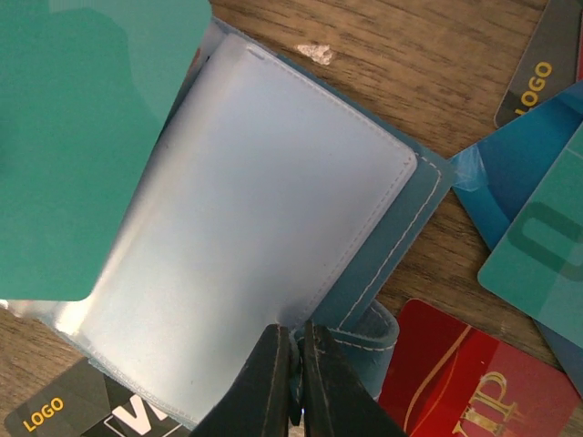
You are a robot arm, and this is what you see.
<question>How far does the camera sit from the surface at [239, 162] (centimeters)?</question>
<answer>Around 9.2 cm.</answer>
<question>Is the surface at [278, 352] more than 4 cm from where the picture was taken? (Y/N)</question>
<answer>Y.</answer>
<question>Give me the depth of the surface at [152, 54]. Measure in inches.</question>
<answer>Around 3.0 in.</answer>
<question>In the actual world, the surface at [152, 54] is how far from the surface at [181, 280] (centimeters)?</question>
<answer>Around 5.6 cm.</answer>
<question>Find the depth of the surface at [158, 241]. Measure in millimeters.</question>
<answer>Around 95 mm.</answer>
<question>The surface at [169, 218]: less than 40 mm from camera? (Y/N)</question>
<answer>N.</answer>
